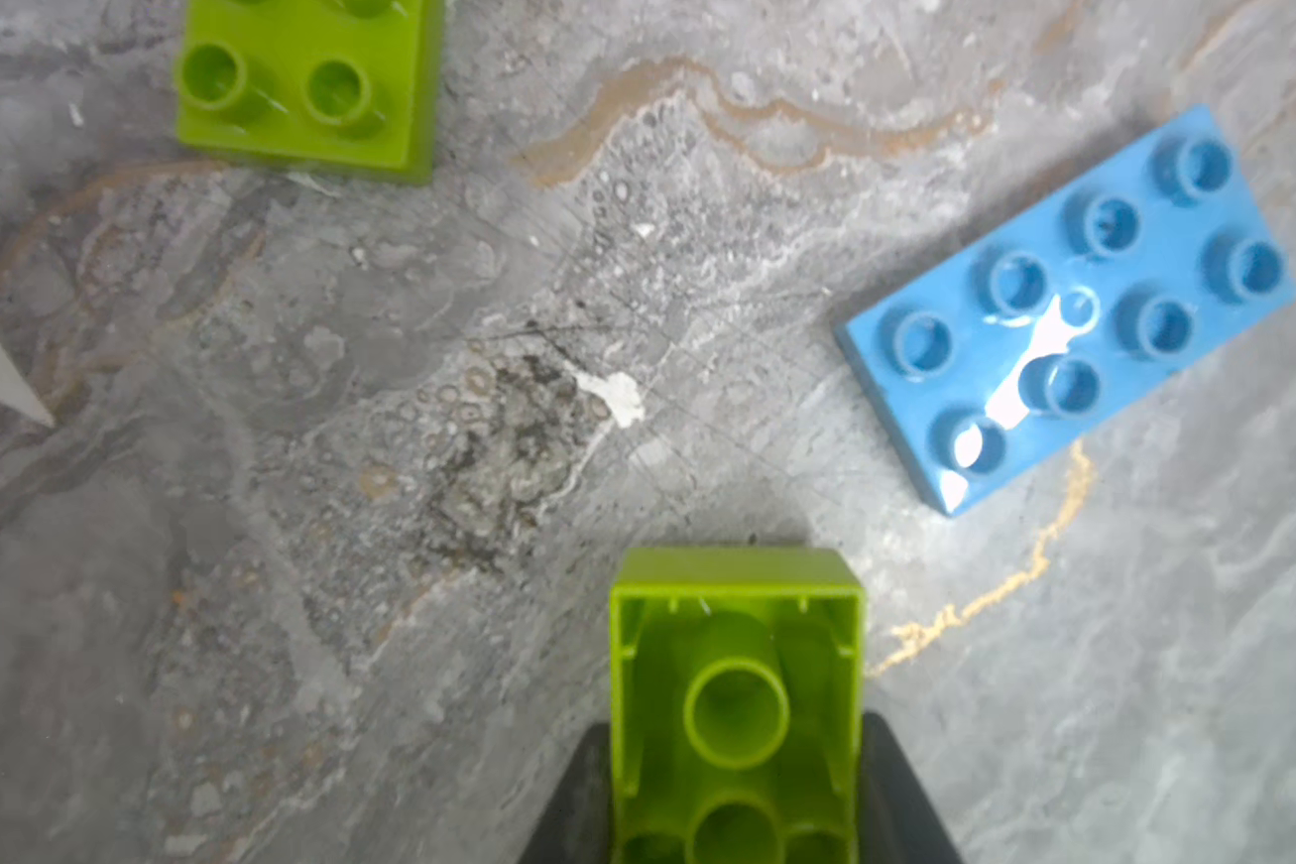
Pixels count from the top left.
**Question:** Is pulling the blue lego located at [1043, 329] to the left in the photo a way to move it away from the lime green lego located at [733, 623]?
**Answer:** no

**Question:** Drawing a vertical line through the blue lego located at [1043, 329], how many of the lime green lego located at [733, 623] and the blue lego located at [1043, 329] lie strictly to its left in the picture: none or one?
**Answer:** one

